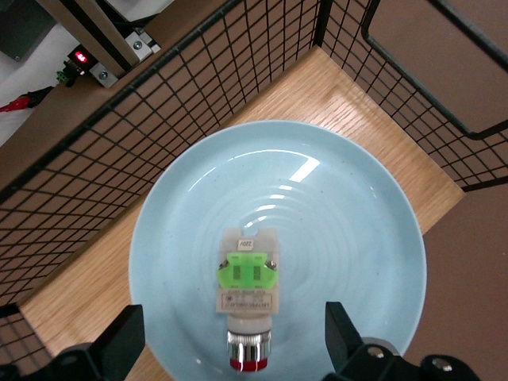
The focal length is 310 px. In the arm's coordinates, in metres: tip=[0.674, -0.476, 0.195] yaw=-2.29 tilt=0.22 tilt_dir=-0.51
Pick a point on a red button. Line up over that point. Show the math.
Red button: at (249, 365)
Where the gripper would land: (240, 303)
Gap right in the picture ~ 0.005 m
Gap up in the picture ~ -0.035 m
Picture right, in the arm's axes = (cos(yaw), sin(yaw)) = (cos(-2.29), sin(-2.29)) = (-0.659, -0.752)
Picture up, in the arm's axes = (-sin(yaw), cos(yaw)) = (0.752, -0.659)
Move = gap right * picture right + gap up * picture up = 0.005 * (-0.659, -0.752) + (-0.035) * (0.752, -0.659) = (-0.030, 0.019) m
New position = tip + move = (0.674, -0.476) + (-0.030, 0.019) = (0.644, -0.457) m
Length of the move = sqrt((-0.030)**2 + 0.019**2) = 0.036 m
Lined up before moving (within 0.02 m)? 0.036 >= 0.02, so no
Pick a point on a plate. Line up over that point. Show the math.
Plate: at (294, 178)
Where the gripper would land: (240, 303)
Gap right in the picture ~ 0.036 m
Gap up in the picture ~ 0.078 m
Picture right, in the arm's axes = (cos(yaw), sin(yaw)) = (cos(-2.29), sin(-2.29)) = (-0.659, -0.752)
Picture up, in the arm's axes = (-sin(yaw), cos(yaw)) = (0.752, -0.659)
Move = gap right * picture right + gap up * picture up = 0.036 * (-0.659, -0.752) + 0.078 * (0.752, -0.659) = (0.035, -0.078) m
New position = tip + move = (0.674, -0.476) + (0.035, -0.078) = (0.709, -0.554) m
Length of the move = sqrt(0.035**2 + (-0.078)**2) = 0.085 m
Lined up before moving (within 0.02 m)? 0.085 >= 0.02, so no
